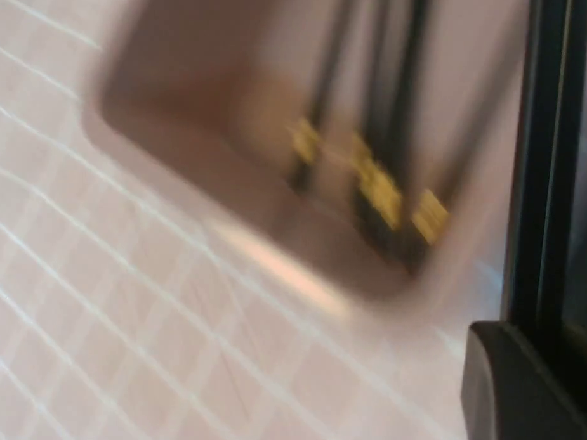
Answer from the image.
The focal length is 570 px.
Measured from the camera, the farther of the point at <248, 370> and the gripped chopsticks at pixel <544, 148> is the point at <248, 370>.
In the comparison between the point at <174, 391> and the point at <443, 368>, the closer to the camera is the point at <443, 368>.
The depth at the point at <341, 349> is 30.2 cm.
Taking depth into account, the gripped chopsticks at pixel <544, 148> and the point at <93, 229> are 33.1 cm apart.
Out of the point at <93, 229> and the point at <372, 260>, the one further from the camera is the point at <93, 229>.
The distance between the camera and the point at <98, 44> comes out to 40.9 cm.
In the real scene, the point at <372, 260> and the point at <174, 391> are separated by 14.1 cm, point to point.
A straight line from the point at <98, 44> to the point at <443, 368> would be 31.6 cm long.
